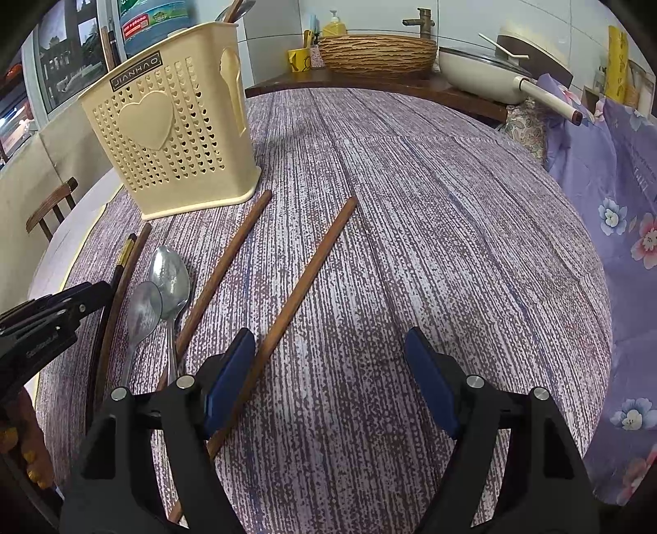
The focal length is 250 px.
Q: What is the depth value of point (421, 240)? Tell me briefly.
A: 165 millimeters.
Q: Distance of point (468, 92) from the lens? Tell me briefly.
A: Around 487 millimeters.
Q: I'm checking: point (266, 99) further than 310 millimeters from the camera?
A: Yes
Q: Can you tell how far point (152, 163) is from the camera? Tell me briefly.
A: Somewhere near 166 millimeters.
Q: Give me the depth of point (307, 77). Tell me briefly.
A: Roughly 641 millimeters from the viewpoint.
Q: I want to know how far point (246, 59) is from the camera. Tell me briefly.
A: Roughly 614 millimeters from the viewpoint.
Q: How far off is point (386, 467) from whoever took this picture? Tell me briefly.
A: 83 millimeters from the camera.
